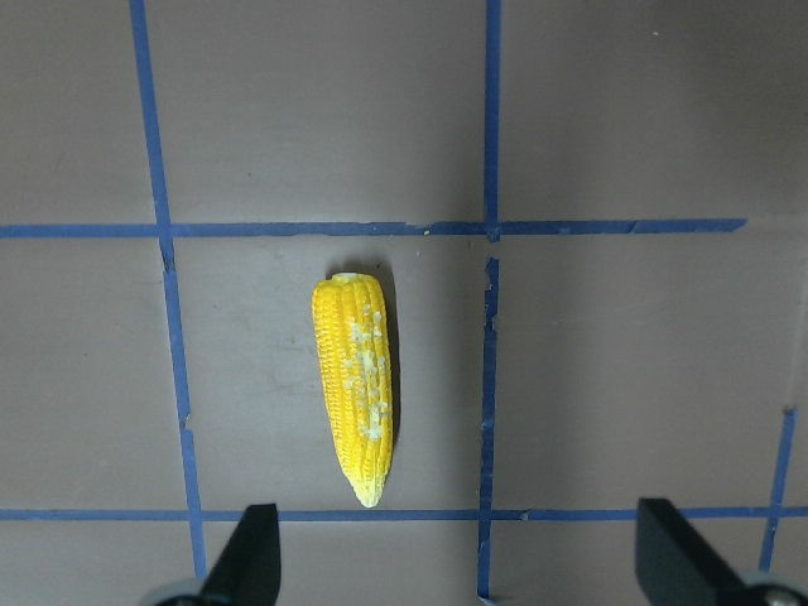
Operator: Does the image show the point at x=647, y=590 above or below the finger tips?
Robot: In the image, the point at x=647, y=590 is below the finger tips.
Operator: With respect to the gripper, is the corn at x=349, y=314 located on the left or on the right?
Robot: I'm going with left.
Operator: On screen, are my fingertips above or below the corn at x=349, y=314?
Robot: The fingertips appear below the corn at x=349, y=314 in the picture.
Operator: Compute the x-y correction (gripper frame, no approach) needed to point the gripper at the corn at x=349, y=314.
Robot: It's 5.4 centimetres left and 2.4 centimetres up.
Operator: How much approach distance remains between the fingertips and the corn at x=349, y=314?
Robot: Looks like 23.9 centimetres.
